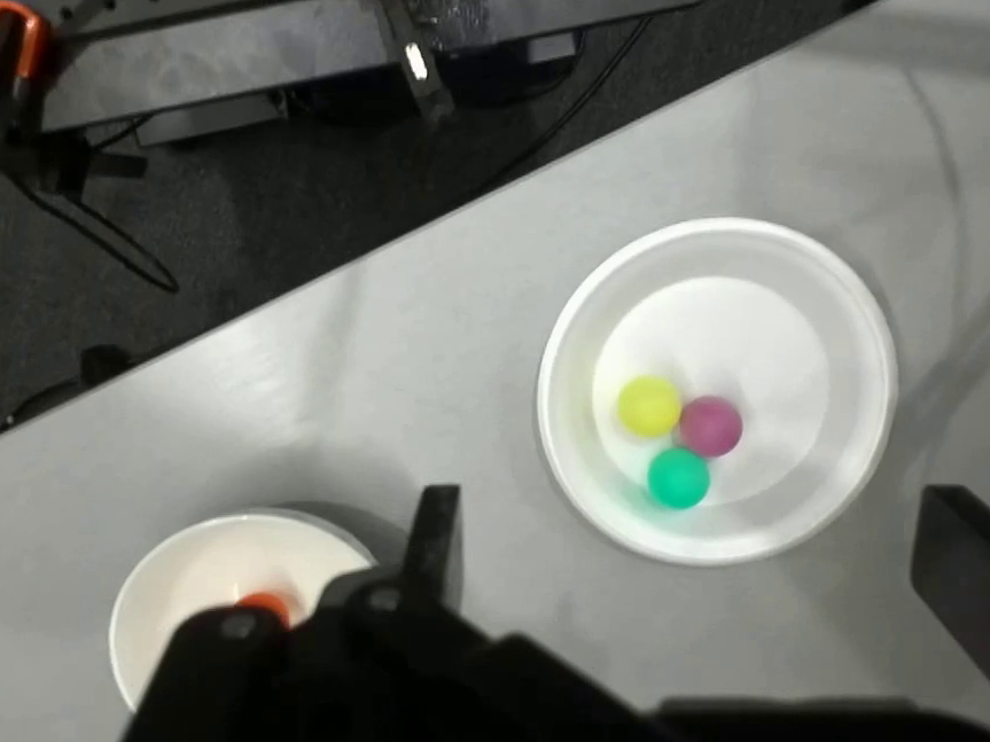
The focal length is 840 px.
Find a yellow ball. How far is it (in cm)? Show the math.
Position in the image: (651, 405)
Endpoints: (617, 407), (680, 407)
Span in the image = 680 − 617 = 63 px
Real span ≈ 3.8 cm
Distance from the camera = focal length × real span ÷ span in the image = 840 × 3.8 ÷ 63 = 50.7 cm
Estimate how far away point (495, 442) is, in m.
0.555
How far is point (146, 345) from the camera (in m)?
1.312
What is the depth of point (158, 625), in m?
0.532
